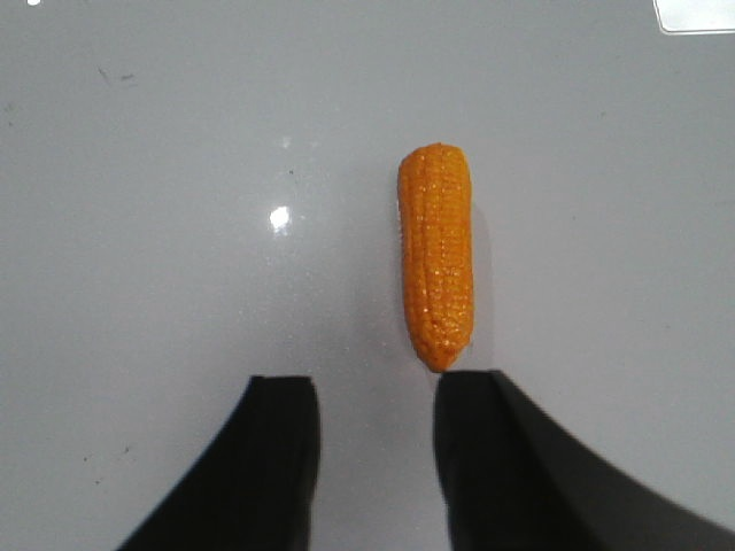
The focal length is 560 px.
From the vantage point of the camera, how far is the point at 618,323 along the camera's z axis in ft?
1.05

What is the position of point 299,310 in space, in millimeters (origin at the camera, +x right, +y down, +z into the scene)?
(-39, 29, 341)

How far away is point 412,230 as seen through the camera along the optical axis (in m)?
0.31

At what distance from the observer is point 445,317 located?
0.29 metres

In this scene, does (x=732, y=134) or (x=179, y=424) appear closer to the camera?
(x=179, y=424)

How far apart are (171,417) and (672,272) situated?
0.30 m

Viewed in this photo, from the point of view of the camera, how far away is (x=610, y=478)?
0.08 metres

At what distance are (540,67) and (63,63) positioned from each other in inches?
14.28

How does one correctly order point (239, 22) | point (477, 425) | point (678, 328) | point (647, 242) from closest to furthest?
point (477, 425) → point (678, 328) → point (647, 242) → point (239, 22)

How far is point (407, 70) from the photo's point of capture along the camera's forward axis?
411mm

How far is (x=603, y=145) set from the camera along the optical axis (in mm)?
368

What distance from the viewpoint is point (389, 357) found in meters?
0.32

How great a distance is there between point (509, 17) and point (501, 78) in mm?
59

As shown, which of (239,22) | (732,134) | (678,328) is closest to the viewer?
(678,328)

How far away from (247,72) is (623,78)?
0.27 metres

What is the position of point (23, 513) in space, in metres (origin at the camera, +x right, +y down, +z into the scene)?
(-0.183, 0.136, 0.307)

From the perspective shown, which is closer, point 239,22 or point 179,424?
point 179,424

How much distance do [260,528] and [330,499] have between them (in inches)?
9.41

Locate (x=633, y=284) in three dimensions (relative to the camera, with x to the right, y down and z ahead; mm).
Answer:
(155, 13, 328)

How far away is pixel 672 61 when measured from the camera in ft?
1.28

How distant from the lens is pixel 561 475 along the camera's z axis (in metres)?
0.08

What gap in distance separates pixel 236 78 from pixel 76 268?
0.18 metres

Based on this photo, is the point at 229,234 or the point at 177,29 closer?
the point at 229,234
